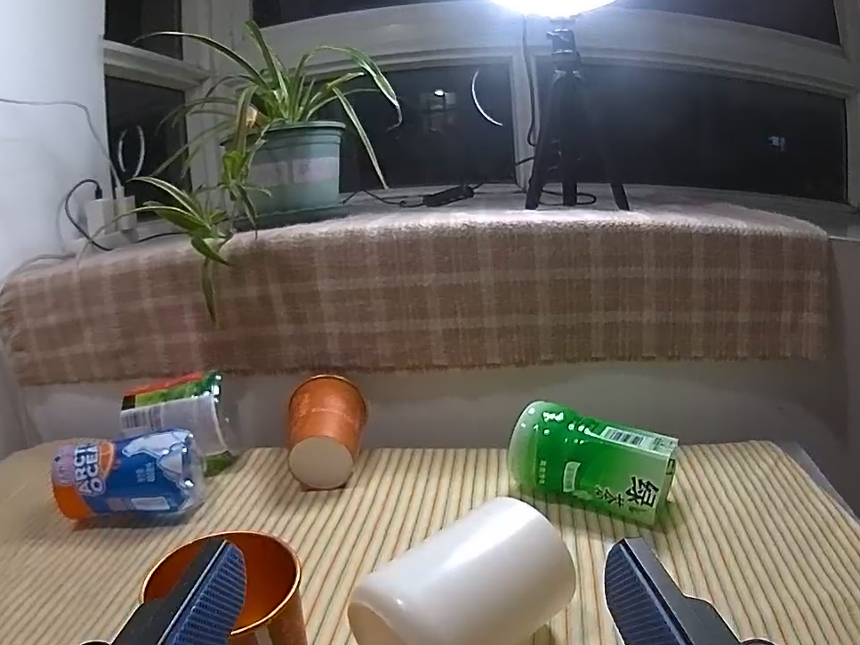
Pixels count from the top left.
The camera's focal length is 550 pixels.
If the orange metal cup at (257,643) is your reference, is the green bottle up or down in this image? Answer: Up
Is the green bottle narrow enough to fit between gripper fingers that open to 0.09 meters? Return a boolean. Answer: True
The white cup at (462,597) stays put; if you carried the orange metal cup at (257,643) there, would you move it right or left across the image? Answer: Right
